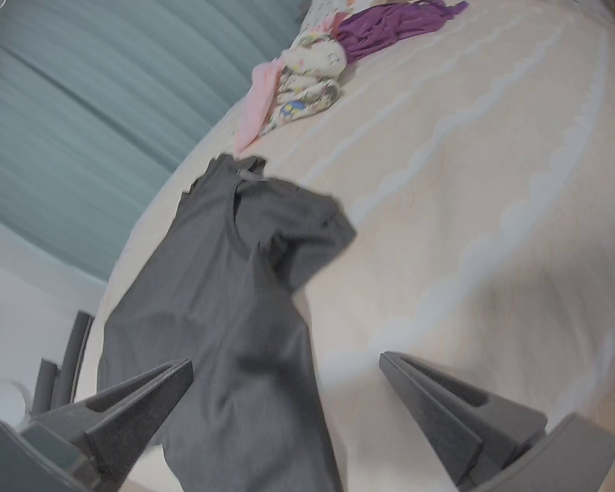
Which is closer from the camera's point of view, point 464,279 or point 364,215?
point 464,279

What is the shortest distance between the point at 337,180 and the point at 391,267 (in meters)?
0.090

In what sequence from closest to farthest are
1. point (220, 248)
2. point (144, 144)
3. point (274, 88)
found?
point (220, 248)
point (274, 88)
point (144, 144)

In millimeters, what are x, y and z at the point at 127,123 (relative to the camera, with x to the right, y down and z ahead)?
(-1251, -914, 1026)

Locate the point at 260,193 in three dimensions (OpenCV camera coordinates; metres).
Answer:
(-0.051, -0.059, 0.224)

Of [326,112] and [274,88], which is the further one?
[274,88]

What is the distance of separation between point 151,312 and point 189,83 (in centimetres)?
156.1

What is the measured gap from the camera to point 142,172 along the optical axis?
1.291 m

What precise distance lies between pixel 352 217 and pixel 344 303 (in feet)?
0.191

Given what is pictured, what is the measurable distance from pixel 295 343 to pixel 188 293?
0.516ft

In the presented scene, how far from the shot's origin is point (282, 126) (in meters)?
0.306

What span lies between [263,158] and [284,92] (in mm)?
123

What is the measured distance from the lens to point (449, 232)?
0.317 feet

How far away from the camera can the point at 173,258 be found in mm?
286

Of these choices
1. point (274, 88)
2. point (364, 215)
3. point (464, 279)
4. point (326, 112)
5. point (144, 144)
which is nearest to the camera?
point (464, 279)

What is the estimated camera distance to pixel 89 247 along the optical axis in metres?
1.423

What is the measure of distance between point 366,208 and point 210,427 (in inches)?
7.33

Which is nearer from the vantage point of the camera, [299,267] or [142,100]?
[299,267]

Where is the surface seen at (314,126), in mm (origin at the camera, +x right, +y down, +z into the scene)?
(12, -151, 244)

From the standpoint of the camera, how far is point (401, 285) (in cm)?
9.8

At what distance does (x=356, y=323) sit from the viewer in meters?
0.101

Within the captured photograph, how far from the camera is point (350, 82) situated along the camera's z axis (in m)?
0.261

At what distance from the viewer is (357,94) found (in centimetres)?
22.9
